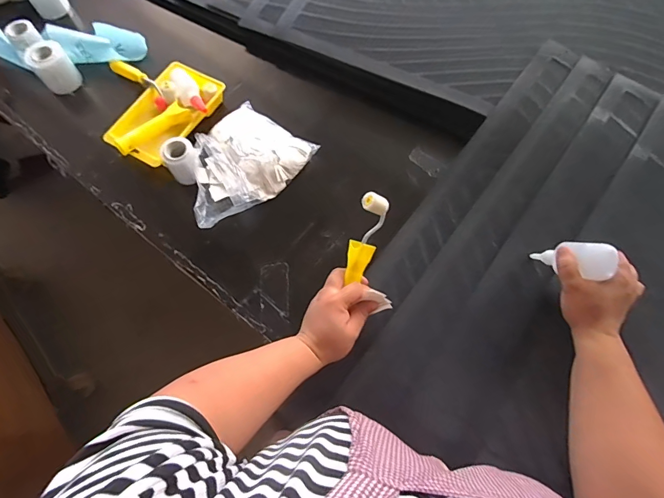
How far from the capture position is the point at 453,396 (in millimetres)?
520

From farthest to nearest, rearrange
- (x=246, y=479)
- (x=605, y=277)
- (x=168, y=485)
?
1. (x=605, y=277)
2. (x=246, y=479)
3. (x=168, y=485)

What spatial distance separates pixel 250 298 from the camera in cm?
59.1

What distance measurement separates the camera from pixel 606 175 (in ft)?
2.067

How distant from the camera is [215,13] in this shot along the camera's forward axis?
807 millimetres

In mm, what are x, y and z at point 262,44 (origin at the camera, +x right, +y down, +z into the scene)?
(-142, -419, 787)

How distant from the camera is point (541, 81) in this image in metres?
0.702

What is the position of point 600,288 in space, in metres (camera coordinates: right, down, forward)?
(0.338, 0.049, 0.484)

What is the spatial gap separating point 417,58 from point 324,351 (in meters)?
0.566

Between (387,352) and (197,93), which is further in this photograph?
(197,93)

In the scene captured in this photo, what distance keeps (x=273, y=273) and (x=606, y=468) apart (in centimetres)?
47.8

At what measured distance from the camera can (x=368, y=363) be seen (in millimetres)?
557

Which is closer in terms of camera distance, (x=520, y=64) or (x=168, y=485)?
(x=168, y=485)

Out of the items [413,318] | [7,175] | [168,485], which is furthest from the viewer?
[7,175]

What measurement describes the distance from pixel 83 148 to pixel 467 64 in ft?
2.345

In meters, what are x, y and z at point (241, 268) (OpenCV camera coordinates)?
(-0.144, 0.031, 0.611)

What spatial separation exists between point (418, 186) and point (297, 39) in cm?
37.9

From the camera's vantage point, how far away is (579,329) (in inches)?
19.22

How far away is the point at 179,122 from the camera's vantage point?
68.2 cm

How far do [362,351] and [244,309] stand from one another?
18.9 cm

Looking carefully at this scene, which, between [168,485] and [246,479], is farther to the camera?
[246,479]

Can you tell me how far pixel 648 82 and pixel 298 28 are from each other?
661 millimetres

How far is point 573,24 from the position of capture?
751mm
